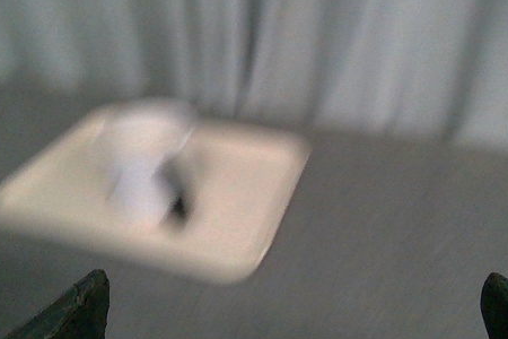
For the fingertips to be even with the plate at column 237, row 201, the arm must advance 10.8 inches.
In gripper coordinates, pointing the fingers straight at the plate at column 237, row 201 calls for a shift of 1.1 inches left and 6.0 inches down.
